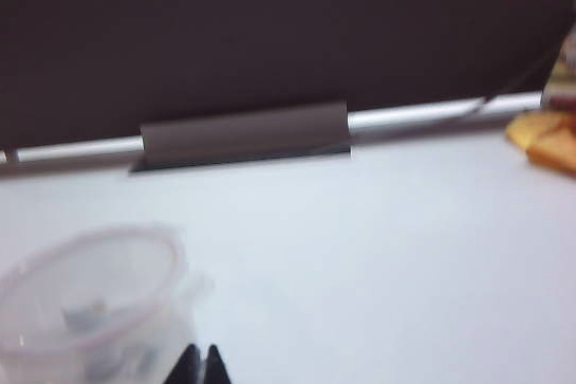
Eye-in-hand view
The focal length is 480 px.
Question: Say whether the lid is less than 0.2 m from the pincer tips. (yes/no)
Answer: no

